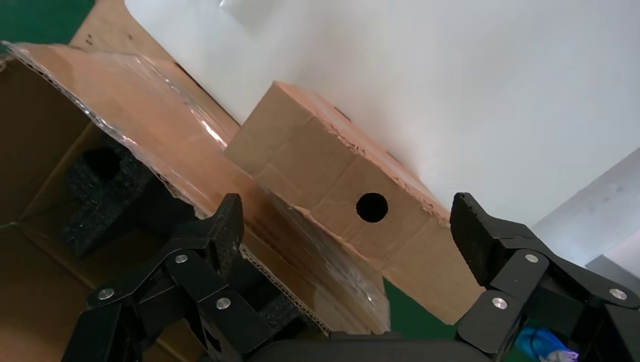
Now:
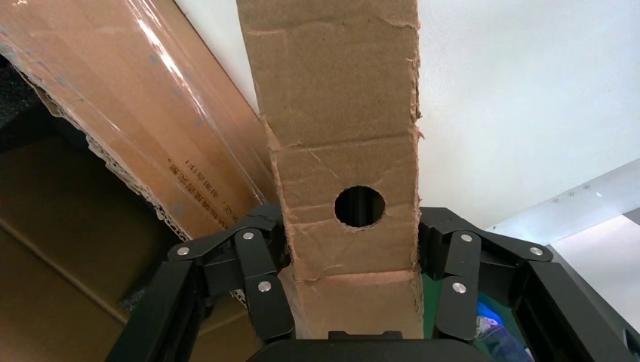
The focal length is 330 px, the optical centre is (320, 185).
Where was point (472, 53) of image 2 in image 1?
[456, 95]
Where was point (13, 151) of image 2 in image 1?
[114, 241]
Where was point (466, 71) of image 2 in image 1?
[455, 109]
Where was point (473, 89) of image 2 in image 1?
[465, 121]
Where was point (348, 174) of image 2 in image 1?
[368, 190]
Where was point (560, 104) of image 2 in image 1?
[543, 118]
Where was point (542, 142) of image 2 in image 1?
[539, 151]
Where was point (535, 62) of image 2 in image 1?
[510, 90]
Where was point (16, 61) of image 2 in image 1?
[155, 166]
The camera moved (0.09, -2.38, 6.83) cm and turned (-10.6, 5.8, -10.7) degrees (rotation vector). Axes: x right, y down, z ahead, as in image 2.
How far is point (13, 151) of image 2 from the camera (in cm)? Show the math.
In image 1: (114, 241)
Lens distortion: small
With the camera's turn undone = (114, 241) rotated by (10.6, -5.8, 10.7) degrees = (64, 136)
Parallax in x = 64 − 13 = 51 px
Pixels from centre = 64 − 320 = -256 px
Depth = (focal length × move right − pixels from centre × move ahead) ÷ parallax = (330 × 0.09 − (-256) × 6.83) ÷ 51 = (29.7 − (-1748.48)) ÷ 51 = 1778.18 ÷ 51 = 34.9 cm
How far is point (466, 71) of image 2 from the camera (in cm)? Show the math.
In image 1: (455, 109)
Lens distortion: small
With the camera's turn undone = (455, 109) rotated by (10.6, -5.8, 10.7) degrees = (441, 70)
Parallax in x = 441 − 466 = -25 px
Pixels from centre = 441 − 320 = 121 px
Depth = (focal length × move right − pixels from centre × move ahead) ÷ parallax = (330 × 0.09 − 121 × 6.83) ÷ (-25) = (29.7 − 826.43) ÷ (-25) = -796.73 ÷ (-25) = 31.9 cm
